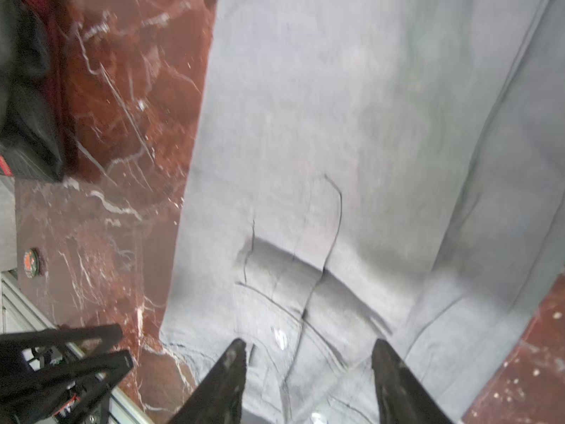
To point directly at the grey cloth at pixel (419, 140), which way does the arm need to shift in the wrist camera view, upward or downward?
Up
What lateral offset do the fingertips have to make up to be aligned with the grey cloth at pixel (419, 140)? I need it in cm. Roughly is fine.
Right 6 cm
How far forward is the grey cloth at pixel (419, 140), measured from the fingertips along where the gripper points? I need it in cm. Roughly is fine.
Roughly 7 cm
